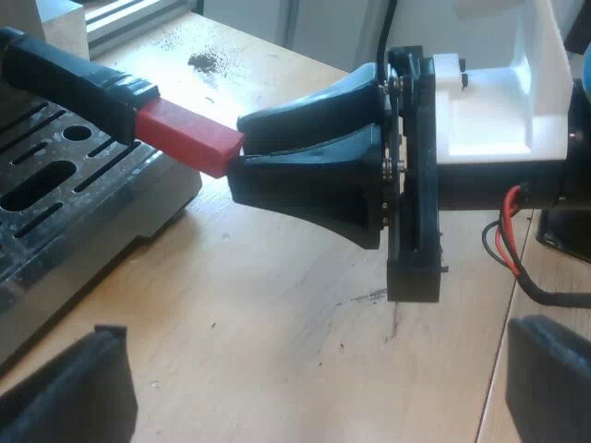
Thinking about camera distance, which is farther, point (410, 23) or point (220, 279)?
point (410, 23)

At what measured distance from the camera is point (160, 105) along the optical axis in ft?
0.85

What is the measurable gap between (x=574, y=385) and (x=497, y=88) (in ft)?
0.56

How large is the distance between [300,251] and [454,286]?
0.12 metres

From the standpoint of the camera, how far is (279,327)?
0.37 metres

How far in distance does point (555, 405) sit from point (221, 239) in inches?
13.42

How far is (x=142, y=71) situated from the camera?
580 millimetres

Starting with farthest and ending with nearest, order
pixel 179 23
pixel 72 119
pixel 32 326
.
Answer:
pixel 179 23 → pixel 72 119 → pixel 32 326

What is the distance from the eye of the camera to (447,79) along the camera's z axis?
0.23m

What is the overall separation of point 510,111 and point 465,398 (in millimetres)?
202

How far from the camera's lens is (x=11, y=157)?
36.0 cm

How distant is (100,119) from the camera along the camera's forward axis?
26.0 cm

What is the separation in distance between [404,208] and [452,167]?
2.7cm

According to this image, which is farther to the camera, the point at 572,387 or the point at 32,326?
the point at 32,326

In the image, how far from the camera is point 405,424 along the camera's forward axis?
33.8 centimetres

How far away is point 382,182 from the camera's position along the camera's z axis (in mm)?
225

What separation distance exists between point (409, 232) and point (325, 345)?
17.1 cm

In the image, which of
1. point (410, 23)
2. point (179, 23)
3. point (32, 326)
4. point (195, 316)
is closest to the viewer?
point (32, 326)

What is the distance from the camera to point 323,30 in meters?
1.40

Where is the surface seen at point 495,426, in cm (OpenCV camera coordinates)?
(11.8, 11.8, 34.8)

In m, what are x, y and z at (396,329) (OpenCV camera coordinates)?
(0.065, 0.065, 0.390)

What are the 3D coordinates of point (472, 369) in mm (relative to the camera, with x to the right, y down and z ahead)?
(113, 90, 377)

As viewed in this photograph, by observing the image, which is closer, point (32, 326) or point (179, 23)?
point (32, 326)
